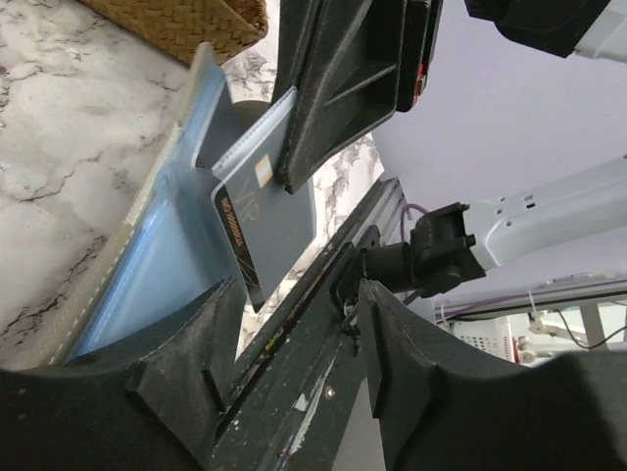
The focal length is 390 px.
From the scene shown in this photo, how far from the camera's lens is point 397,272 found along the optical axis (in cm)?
45.7

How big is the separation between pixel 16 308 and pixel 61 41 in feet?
0.480

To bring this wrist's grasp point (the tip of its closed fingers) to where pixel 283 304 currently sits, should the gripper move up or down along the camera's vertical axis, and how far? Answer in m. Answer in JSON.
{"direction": "down", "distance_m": 0.038}

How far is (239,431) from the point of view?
263mm

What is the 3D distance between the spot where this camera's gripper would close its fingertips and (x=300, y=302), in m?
0.224

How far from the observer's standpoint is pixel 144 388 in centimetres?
6.8

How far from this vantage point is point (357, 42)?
0.164 metres

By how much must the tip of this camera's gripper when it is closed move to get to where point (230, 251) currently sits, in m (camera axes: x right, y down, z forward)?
(-0.026, -0.015, -0.003)

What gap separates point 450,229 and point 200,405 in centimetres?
37.6

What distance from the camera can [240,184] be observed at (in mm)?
132

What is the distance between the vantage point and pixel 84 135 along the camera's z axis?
21.0 cm

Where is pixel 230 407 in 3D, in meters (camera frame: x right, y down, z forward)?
(-0.060, 0.116, 0.265)

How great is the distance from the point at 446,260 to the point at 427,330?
1.119ft

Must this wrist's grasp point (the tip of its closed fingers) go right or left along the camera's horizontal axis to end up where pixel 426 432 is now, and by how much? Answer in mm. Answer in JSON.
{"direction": "right", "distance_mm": 25}

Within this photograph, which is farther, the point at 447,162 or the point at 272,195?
the point at 447,162

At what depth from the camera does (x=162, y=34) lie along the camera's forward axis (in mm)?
255

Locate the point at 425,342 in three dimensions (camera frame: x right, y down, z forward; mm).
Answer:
(24, 23, 85)

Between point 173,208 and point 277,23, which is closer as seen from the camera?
point 173,208

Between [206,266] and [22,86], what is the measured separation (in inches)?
5.57

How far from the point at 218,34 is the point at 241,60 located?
0.341 ft

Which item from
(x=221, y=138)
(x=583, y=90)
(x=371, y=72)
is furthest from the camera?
(x=583, y=90)

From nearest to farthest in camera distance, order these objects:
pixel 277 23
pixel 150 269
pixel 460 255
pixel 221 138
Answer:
pixel 150 269 → pixel 221 138 → pixel 460 255 → pixel 277 23

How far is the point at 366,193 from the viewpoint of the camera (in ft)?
1.980

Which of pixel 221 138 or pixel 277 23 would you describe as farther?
pixel 277 23

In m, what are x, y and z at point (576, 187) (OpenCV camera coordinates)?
(0.248, -0.050, 0.363)

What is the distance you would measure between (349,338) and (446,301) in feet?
1.482

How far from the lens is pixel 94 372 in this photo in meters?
0.062
